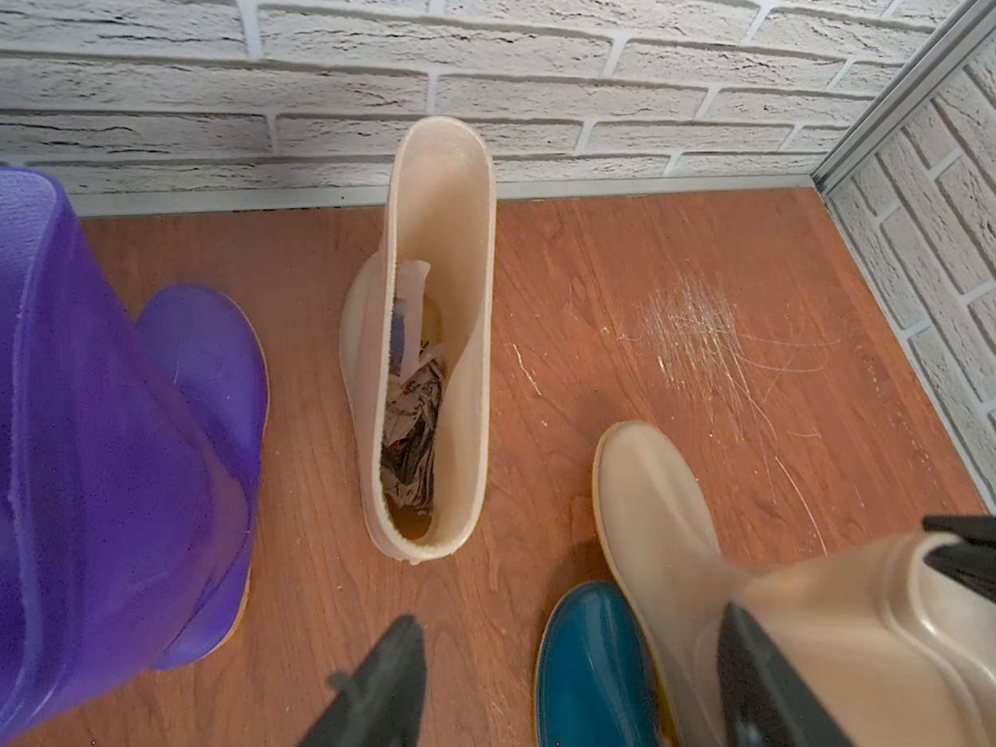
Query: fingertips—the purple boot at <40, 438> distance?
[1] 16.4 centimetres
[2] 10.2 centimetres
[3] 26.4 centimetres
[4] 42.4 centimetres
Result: 1
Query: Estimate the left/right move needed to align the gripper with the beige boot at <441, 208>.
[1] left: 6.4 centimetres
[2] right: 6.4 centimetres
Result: 1
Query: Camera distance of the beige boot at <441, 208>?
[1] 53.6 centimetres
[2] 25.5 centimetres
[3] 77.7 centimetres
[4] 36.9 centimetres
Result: 2
